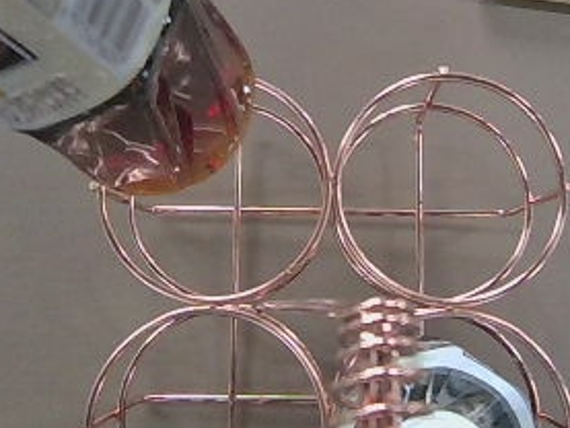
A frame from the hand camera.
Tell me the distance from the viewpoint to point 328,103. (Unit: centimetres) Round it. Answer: 48 cm
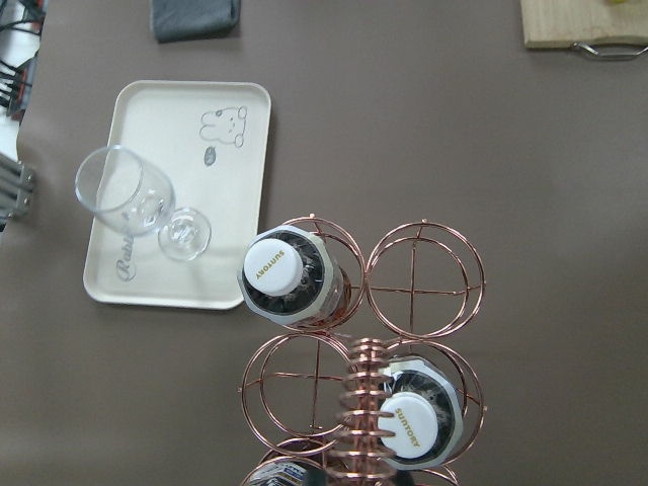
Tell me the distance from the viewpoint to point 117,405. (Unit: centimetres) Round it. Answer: 58 cm
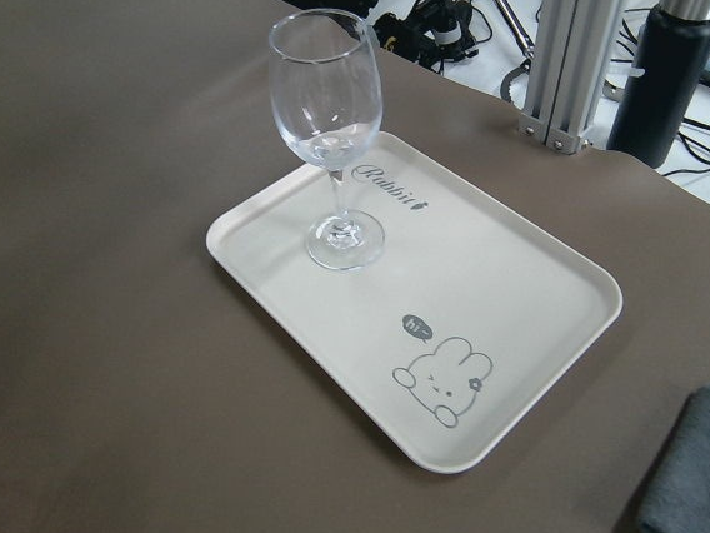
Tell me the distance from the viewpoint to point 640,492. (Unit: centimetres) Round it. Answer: 37 cm
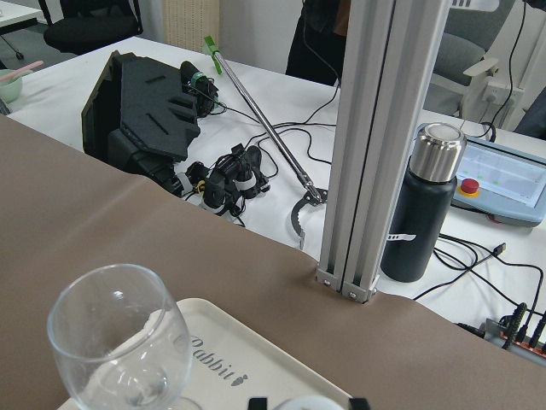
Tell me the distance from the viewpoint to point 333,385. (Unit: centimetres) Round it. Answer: 37 cm
